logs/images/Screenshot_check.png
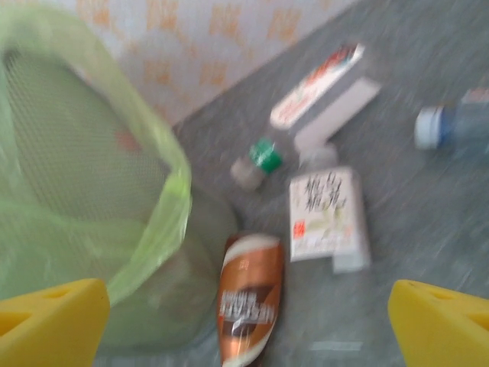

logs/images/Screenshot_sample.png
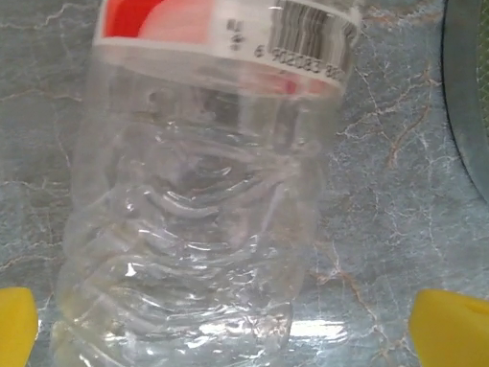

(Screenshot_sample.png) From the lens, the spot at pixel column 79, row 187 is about 129 mm away.
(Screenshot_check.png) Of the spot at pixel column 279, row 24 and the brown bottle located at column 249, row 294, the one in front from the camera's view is the brown bottle located at column 249, row 294.
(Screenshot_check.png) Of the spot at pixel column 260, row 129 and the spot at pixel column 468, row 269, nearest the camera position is the spot at pixel column 468, row 269.
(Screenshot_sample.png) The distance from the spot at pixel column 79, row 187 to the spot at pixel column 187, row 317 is 65 mm.
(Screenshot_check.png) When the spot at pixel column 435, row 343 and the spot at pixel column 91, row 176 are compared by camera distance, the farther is the spot at pixel column 91, row 176.
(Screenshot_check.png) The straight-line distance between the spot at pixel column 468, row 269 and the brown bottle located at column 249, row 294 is 176 mm.
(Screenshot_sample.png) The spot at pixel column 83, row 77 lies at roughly 122 mm from the camera.
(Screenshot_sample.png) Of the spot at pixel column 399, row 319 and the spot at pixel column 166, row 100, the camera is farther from the spot at pixel column 399, row 319.
